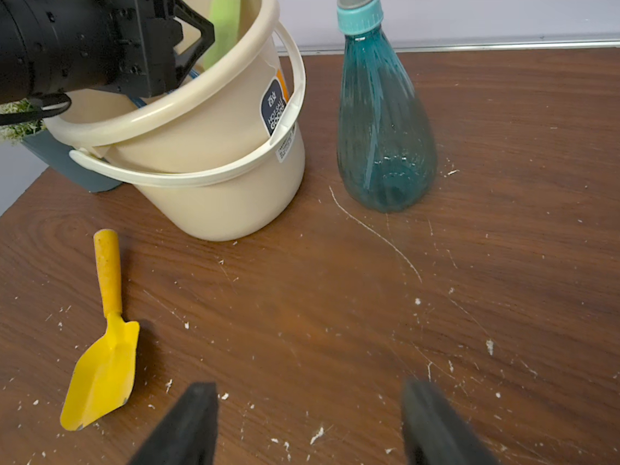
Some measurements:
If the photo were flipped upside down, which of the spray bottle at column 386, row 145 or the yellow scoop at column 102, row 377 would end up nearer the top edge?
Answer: the yellow scoop
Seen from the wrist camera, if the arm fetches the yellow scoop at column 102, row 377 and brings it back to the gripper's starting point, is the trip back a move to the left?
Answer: no
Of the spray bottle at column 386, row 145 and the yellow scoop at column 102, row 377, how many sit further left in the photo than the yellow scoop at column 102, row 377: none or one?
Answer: none
